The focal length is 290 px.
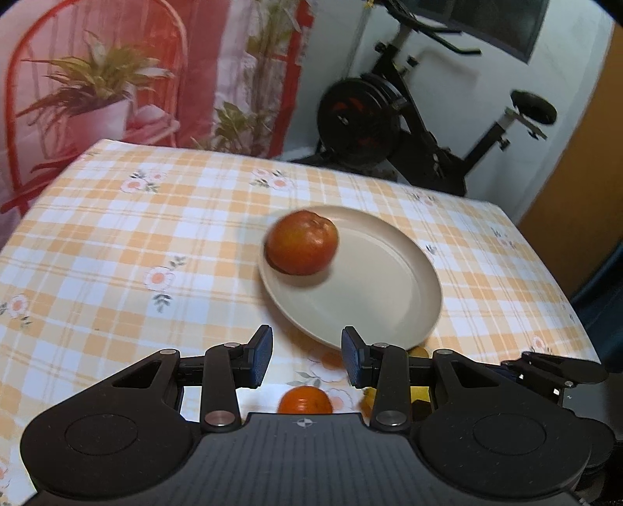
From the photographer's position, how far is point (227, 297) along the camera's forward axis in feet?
0.86

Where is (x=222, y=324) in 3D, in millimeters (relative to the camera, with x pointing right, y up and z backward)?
(-71, -52, -240)

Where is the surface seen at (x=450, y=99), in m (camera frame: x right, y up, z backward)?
(0.720, 0.819, -1.143)

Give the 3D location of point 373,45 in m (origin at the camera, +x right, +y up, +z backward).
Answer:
(0.381, 1.223, -1.257)

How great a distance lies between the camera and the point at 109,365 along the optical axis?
0.19m

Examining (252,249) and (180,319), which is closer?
(180,319)

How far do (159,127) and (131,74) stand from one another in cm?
16.5

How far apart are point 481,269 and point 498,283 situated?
0.04 meters

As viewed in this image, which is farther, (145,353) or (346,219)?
(346,219)

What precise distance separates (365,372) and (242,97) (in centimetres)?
83.8

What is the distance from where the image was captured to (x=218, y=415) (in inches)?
2.42

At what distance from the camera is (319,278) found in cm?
29.4

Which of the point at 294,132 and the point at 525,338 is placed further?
the point at 294,132

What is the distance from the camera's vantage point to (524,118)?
76.8 cm

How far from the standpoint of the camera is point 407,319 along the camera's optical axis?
28.2 centimetres

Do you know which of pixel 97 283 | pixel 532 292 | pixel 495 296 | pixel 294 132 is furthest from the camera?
pixel 294 132

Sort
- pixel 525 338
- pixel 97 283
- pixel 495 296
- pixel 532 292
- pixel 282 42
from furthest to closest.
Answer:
pixel 282 42 > pixel 532 292 > pixel 495 296 > pixel 525 338 > pixel 97 283

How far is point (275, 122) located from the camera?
919 millimetres

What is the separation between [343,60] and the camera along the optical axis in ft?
4.36

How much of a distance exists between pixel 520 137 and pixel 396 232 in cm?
123.1

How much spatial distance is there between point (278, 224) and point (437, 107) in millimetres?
1395

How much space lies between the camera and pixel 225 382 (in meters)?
0.08

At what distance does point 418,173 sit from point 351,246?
1067 millimetres
